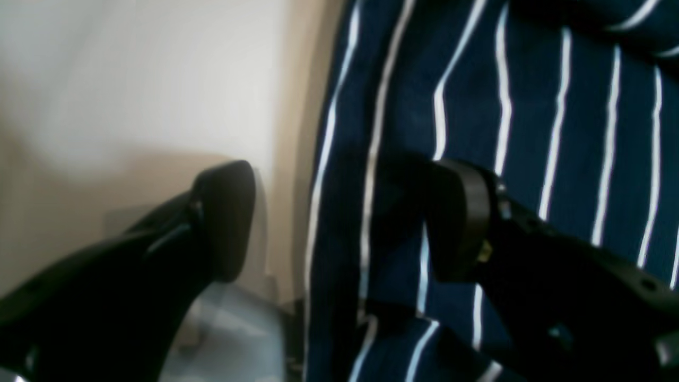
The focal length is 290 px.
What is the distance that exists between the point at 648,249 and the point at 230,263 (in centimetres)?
18.1

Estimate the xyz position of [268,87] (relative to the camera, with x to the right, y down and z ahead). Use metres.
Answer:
(-0.028, -0.039, 0.106)

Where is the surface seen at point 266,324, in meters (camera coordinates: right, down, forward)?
(-0.032, 0.052, 0.115)

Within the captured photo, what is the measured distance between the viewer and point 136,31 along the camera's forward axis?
102mm

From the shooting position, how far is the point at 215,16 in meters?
0.103

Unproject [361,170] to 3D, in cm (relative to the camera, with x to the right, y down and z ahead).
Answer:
(0.6, -0.9, 10.5)

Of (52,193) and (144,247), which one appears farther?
(52,193)

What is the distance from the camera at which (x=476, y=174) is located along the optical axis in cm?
7.6

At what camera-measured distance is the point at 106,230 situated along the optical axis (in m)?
0.109

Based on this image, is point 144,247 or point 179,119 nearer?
point 144,247

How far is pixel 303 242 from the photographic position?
112 millimetres

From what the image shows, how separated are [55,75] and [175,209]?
8.5cm

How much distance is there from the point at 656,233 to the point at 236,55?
198 millimetres

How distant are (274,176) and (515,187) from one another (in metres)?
0.102

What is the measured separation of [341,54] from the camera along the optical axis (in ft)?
0.340

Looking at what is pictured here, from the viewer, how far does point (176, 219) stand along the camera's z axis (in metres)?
0.069

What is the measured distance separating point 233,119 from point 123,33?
4.9cm

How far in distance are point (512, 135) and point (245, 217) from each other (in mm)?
113

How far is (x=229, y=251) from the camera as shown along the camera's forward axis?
0.277 feet

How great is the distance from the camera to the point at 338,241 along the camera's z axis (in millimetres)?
111
